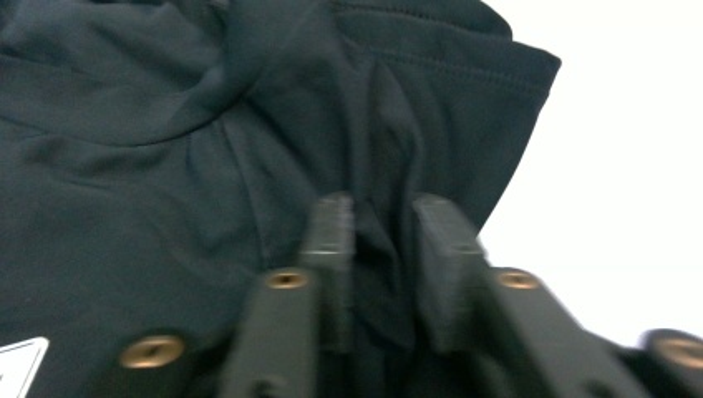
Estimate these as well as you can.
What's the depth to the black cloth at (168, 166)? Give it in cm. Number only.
13.7
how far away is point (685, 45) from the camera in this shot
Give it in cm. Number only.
15.4
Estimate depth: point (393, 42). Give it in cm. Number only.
14.4
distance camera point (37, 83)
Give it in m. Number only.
0.166
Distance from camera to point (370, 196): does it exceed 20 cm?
No
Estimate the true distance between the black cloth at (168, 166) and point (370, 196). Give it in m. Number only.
0.081
